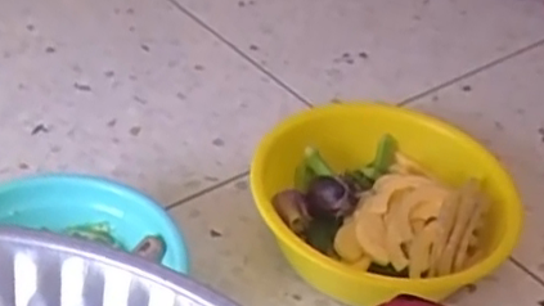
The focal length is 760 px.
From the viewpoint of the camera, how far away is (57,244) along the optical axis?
1.395 feet

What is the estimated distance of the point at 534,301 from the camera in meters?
1.039

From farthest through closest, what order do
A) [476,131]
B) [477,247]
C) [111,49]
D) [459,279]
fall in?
1. [111,49]
2. [476,131]
3. [477,247]
4. [459,279]

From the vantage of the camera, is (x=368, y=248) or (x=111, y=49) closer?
(x=368, y=248)

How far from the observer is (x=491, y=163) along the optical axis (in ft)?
3.899

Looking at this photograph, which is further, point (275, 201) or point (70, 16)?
point (70, 16)

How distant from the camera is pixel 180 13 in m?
1.627

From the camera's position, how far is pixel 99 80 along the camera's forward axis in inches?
55.05

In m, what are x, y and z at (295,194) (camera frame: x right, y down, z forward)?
(0.032, 0.059, 1.059)

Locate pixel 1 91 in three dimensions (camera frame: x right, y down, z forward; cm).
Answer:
(-47.0, -10.6, 132.7)

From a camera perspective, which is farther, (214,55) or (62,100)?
(214,55)

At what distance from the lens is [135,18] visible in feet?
5.348

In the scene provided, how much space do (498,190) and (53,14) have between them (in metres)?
0.970

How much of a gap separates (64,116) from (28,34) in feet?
0.995

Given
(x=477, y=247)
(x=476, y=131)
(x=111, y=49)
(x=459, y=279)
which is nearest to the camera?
(x=459, y=279)

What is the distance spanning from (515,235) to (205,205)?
45.1 cm

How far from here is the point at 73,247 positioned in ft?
1.387

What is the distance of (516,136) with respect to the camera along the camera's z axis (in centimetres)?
131.7

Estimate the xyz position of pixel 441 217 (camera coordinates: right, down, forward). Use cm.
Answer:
(22.6, 8.7, 100.7)

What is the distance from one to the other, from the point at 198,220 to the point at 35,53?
0.566m

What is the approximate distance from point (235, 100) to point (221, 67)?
0.135 metres

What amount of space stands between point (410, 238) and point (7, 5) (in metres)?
1.026

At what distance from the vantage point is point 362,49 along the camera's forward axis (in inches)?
61.36
